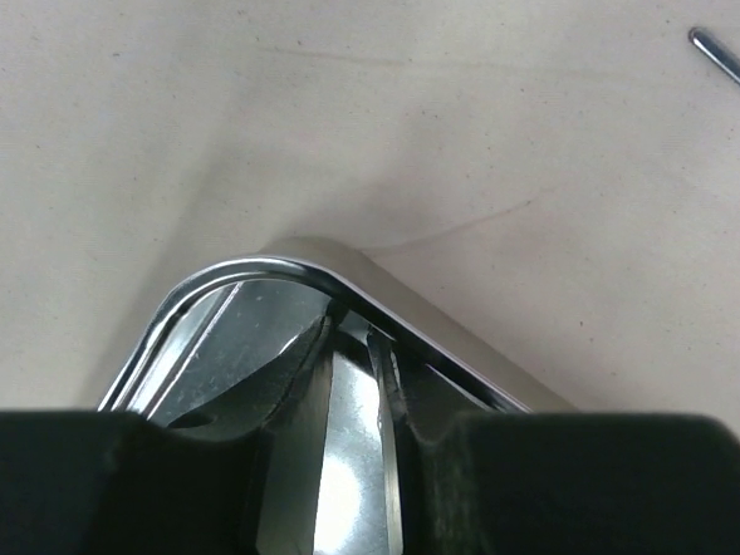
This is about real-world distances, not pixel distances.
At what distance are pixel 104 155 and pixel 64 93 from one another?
1.9cm

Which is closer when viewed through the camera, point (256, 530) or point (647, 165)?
point (256, 530)

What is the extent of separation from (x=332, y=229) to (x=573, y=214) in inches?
2.65

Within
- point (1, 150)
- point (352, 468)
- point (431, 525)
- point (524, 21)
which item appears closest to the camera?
point (431, 525)

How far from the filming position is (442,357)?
0.418 ft

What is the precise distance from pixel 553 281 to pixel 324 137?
7.7cm

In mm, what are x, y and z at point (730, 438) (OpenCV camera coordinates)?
(24, 11, 33)

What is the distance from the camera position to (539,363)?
15.0cm

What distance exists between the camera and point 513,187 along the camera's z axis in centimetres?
13.2

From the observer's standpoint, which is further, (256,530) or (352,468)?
(352,468)

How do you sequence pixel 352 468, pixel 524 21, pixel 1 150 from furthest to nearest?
pixel 352 468, pixel 1 150, pixel 524 21

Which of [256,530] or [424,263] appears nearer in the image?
[256,530]

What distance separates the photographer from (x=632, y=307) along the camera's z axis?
0.14 m

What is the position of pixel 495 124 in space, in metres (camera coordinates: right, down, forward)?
(0.033, -0.040, 0.127)

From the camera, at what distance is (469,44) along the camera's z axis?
121mm

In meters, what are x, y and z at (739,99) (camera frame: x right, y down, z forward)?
(0.094, -0.045, 0.120)

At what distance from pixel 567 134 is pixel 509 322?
5.5 centimetres

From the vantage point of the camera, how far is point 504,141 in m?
0.13

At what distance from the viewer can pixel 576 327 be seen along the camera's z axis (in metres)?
0.14

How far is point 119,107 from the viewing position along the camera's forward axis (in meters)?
0.13

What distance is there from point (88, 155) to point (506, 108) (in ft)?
0.38

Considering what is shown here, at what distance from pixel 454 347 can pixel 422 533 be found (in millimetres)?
86

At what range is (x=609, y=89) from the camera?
122mm
